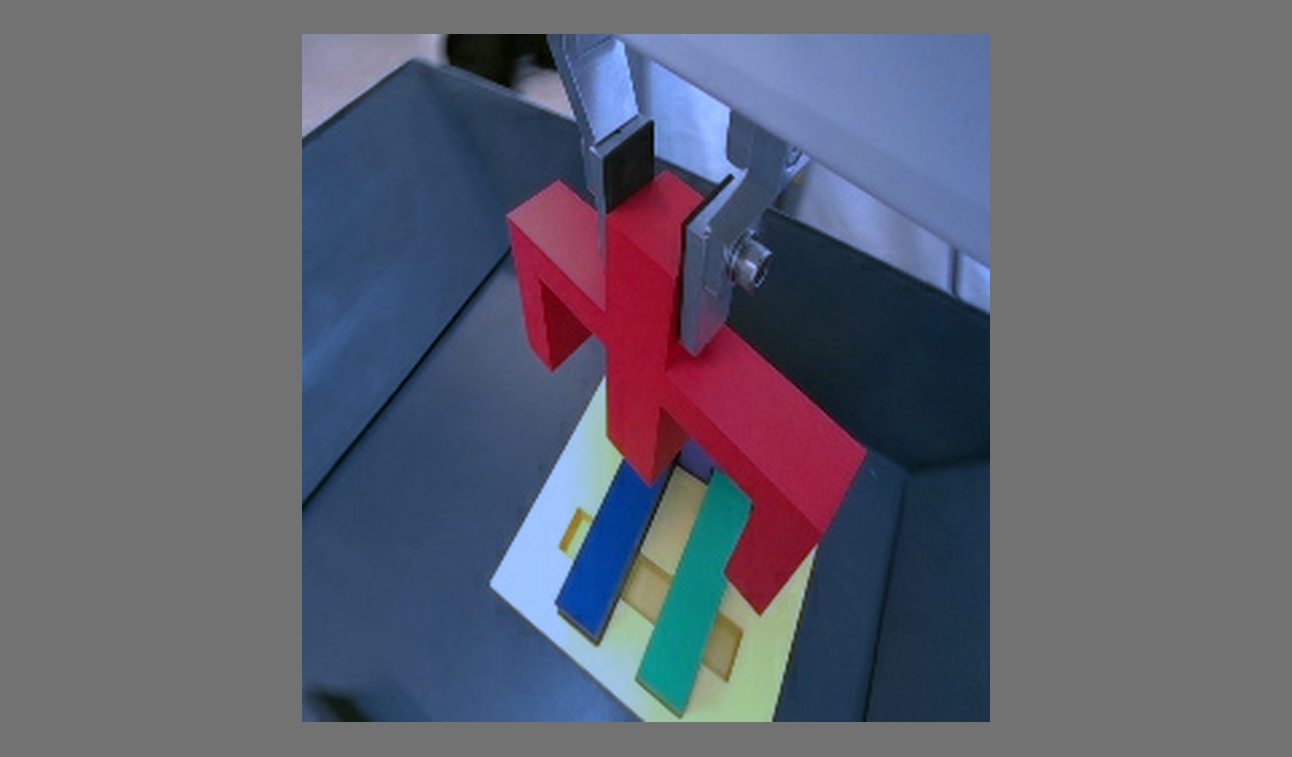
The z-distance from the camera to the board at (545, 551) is thirty-six centimetres.
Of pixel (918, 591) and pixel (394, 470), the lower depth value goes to pixel (918, 591).
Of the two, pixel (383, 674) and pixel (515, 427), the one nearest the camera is pixel (383, 674).
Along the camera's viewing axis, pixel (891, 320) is thirty-eight centimetres out.
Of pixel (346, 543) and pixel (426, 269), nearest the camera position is pixel (346, 543).
